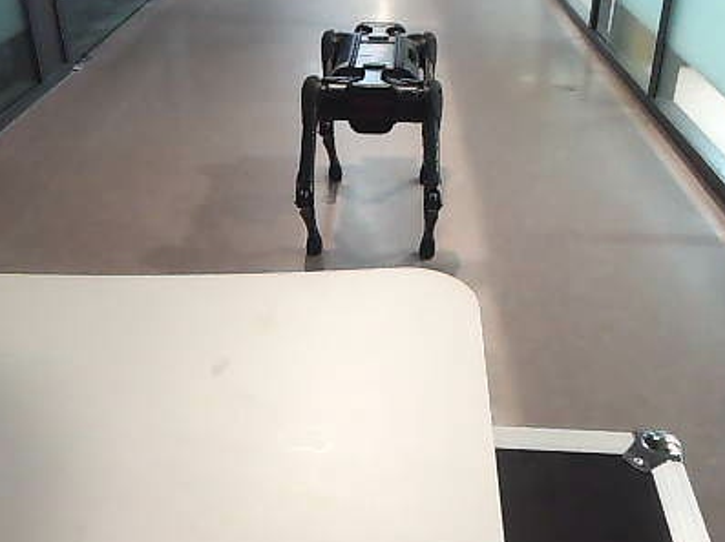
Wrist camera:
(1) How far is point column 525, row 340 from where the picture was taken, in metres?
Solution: 1.756 metres
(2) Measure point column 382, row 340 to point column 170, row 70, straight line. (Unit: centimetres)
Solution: 319.9 centimetres
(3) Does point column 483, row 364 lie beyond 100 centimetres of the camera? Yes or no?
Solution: No
